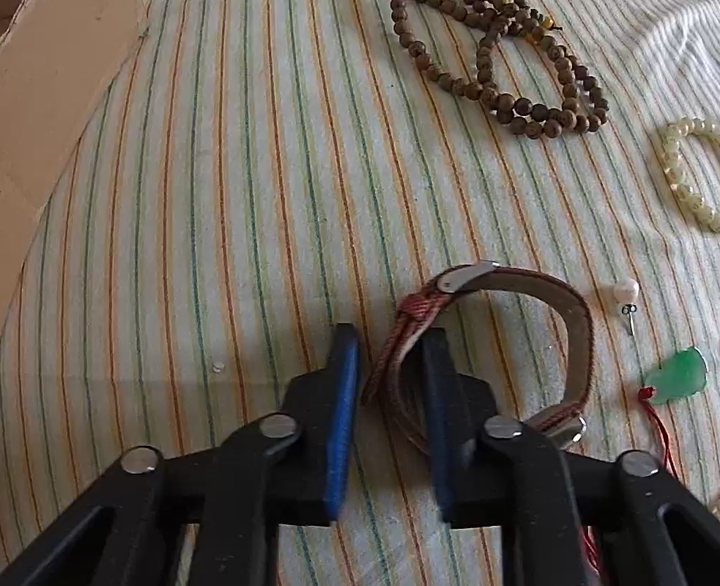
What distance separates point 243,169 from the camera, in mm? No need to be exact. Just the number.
136
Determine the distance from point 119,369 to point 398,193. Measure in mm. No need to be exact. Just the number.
100
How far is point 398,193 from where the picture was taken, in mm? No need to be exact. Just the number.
137
